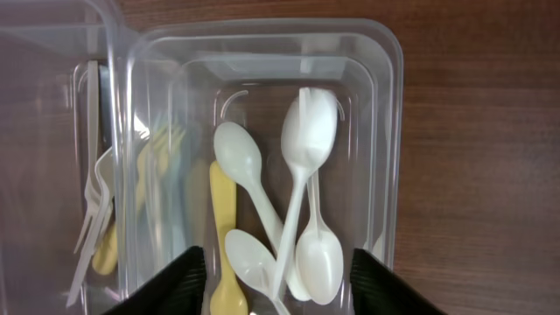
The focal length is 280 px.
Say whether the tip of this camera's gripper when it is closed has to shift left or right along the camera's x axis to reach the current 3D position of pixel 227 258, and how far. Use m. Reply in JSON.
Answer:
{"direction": "left", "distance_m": 0.041}

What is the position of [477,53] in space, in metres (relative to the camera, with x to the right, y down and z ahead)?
(0.147, -0.076, 0.207)

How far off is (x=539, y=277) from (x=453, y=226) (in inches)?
2.88

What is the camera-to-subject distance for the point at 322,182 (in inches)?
9.09

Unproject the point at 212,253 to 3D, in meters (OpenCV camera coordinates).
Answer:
(-0.057, 0.085, 0.249)

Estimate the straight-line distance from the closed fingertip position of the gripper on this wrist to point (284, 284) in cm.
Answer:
14.7

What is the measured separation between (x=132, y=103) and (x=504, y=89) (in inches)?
11.30

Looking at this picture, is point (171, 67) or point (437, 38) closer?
point (437, 38)

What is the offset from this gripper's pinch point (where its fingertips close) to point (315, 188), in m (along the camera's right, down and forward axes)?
(0.030, -0.009, 0.131)

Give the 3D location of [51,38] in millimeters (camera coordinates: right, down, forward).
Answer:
(-203, -106, 252)

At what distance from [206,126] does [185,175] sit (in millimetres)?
46

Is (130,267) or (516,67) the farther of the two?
(130,267)

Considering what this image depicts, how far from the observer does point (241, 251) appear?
228mm

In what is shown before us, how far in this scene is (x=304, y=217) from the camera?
0.232 metres

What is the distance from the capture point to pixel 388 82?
0.217 metres

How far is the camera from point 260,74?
0.225m

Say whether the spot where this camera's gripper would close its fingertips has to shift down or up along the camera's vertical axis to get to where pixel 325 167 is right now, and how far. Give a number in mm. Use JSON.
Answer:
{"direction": "up", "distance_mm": 26}

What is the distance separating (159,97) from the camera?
234mm

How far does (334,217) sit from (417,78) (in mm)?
126

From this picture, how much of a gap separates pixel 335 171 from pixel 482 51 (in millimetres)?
139

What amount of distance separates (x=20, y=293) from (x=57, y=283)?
0.044m

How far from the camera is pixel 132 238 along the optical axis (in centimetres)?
25.2

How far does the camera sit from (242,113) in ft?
0.765

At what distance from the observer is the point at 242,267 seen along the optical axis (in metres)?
0.228

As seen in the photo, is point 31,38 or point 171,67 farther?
point 31,38
